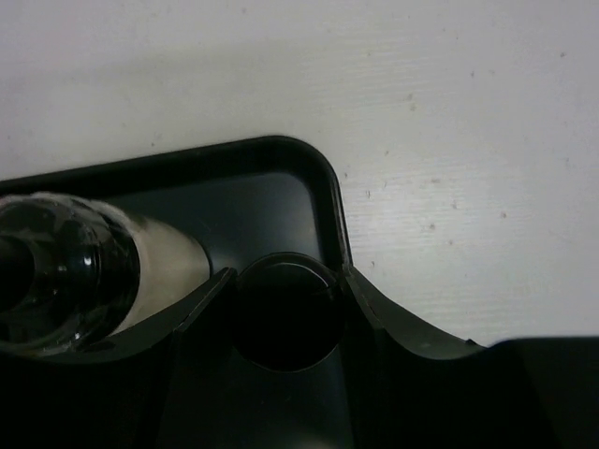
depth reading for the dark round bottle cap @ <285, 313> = 12.2 centimetres.
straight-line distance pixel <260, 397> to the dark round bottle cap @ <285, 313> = 12.4 centimetres.
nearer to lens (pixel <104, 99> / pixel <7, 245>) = Pixel <7, 245>.
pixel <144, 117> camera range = 24.8 centimetres.
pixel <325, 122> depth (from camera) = 24.2 centimetres.
